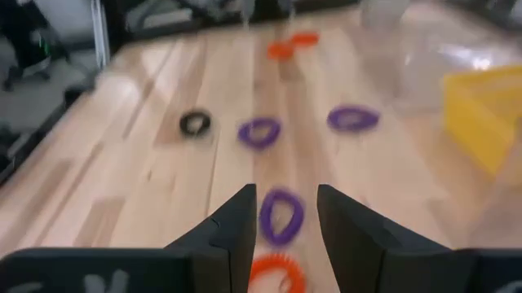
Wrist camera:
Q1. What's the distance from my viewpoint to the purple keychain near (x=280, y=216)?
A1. Along the camera's viewing axis, the purple keychain near (x=280, y=216) is 237 millimetres out.

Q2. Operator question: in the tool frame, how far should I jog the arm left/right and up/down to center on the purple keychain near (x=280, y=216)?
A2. Aligning the claw with the purple keychain near (x=280, y=216) in the gripper frame takes 6 millimetres to the right and 84 millimetres down.

